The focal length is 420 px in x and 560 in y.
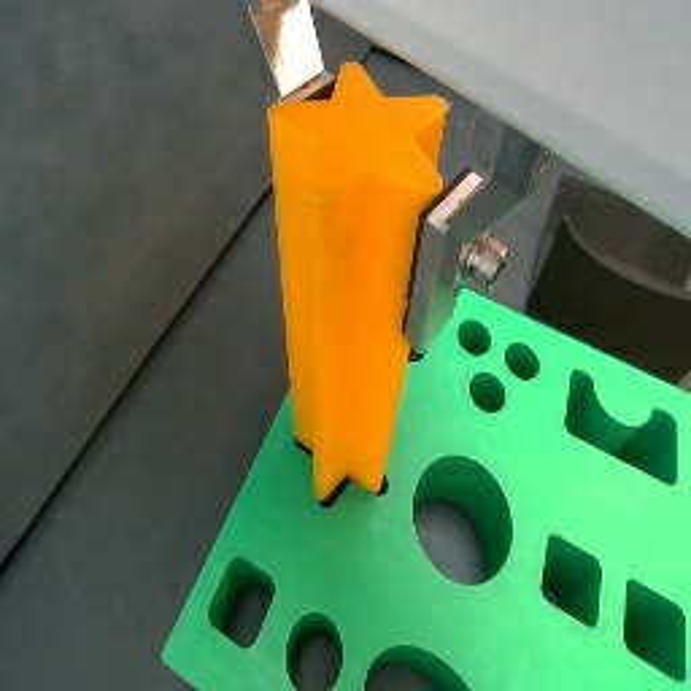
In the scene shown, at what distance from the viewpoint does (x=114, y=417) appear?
0.31 m

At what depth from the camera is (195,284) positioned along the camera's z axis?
0.35m

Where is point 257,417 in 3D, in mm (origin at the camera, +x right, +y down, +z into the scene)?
(-58, 37, 307)

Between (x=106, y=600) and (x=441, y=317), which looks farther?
(x=106, y=600)

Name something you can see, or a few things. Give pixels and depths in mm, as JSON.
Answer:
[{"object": "green block", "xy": [392, 573], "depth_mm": 213}]

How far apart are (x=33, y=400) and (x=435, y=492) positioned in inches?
10.25

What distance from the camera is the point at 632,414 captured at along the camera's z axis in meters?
0.26

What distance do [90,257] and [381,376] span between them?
241 millimetres

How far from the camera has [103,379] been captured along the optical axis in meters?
0.30

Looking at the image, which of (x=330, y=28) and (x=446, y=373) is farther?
(x=330, y=28)

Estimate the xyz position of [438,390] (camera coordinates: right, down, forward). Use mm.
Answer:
(62, 19, 261)

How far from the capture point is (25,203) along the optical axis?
0.27 metres

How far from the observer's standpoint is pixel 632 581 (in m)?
0.21

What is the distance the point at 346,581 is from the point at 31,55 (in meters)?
0.32

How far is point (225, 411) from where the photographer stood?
30.8 cm

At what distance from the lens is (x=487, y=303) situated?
0.29m

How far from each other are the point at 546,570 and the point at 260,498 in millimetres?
168

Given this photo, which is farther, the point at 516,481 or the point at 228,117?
the point at 228,117
